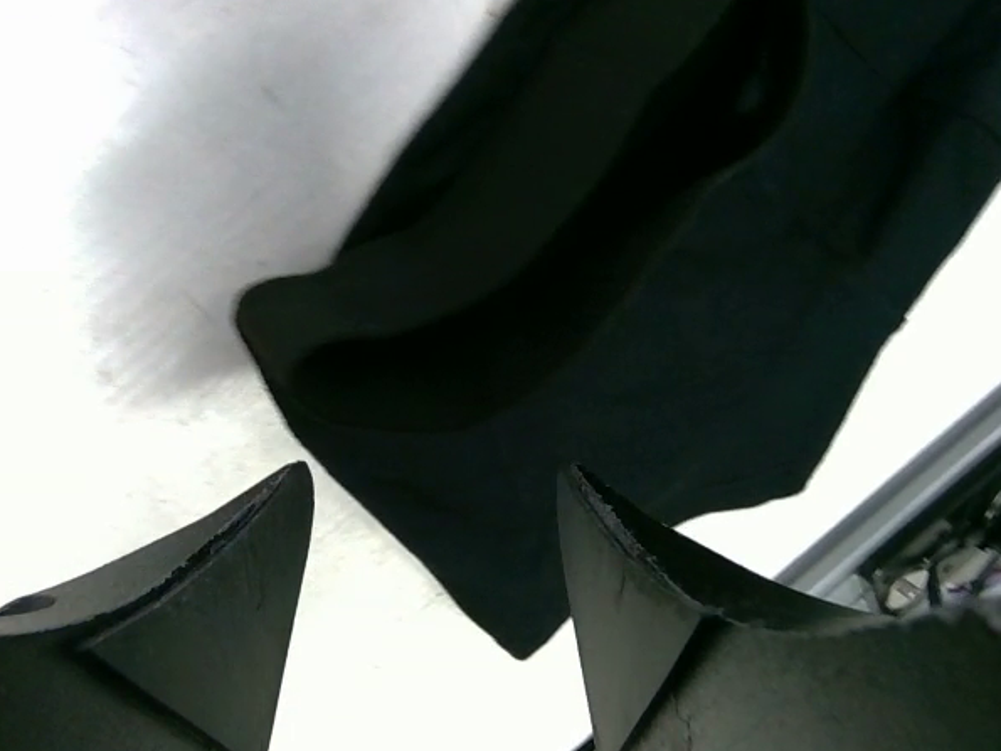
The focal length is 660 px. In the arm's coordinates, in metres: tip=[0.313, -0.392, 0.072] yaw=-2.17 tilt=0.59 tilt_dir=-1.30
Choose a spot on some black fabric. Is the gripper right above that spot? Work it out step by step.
Black fabric: pixel (695, 374)
Where the gripper would land: (379, 395)
Error right in the image ≈ 0.116 m
Error up in the image ≈ -0.013 m (as if seen from straight overhead; perspective puts the point's pixel above the landing spot)
Image right, in the arm's axes = (cos(yaw), sin(yaw)) = (cos(-2.17), sin(-2.17)) = (-0.564, -0.826)
Image up, in the arm's axes = (-sin(yaw), cos(yaw)) = (0.826, -0.564)
Move = error right × image right + error up × image up = 0.116 × (-0.564, -0.826) + (-0.013) × (0.826, -0.564) = (-0.076, -0.088) m
Target = tip + move = (0.313, -0.392) + (-0.076, -0.088) = (0.237, -0.480) m
Distance to move = √((-0.076)² + (-0.088)²) = 0.116 m
Lined up (within 0.02 m)? 0.116 ≥ 0.02, so no
